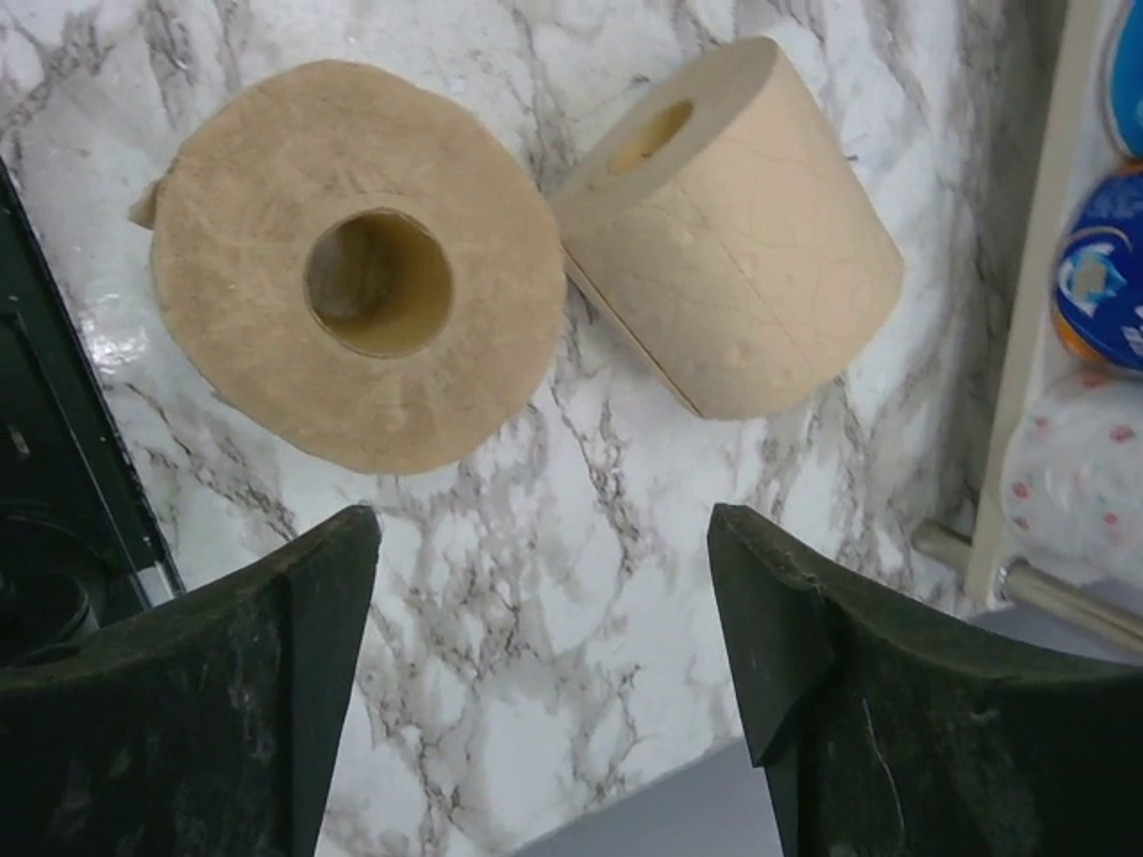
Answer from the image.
Which side of the upright tan-brown paper roll at (359, 268), left or right from the camera's view, is farther from the tipped tan-brown paper roll at (742, 234) for a hand to reach in?
left

If someone who confuses left with right were asked to point at the object on the left here, which would they point at, the tipped tan-brown paper roll at (742, 234) or the upright tan-brown paper roll at (359, 268)?
the tipped tan-brown paper roll

